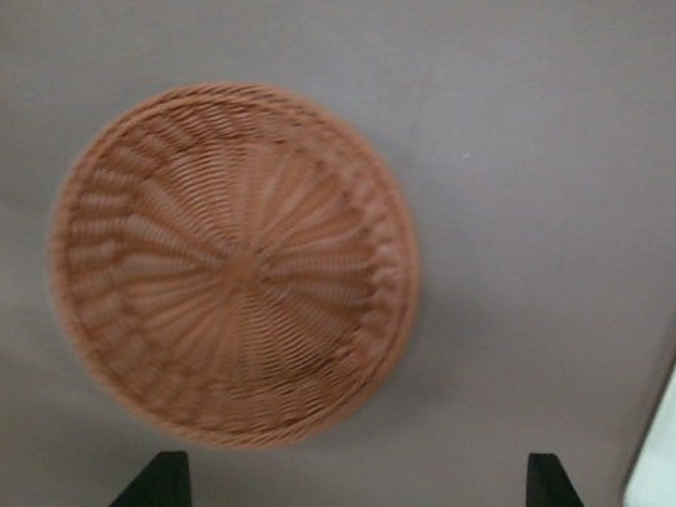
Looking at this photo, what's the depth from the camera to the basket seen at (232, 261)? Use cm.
About 49.7 cm.

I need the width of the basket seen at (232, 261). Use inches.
Just about 11.4 in.

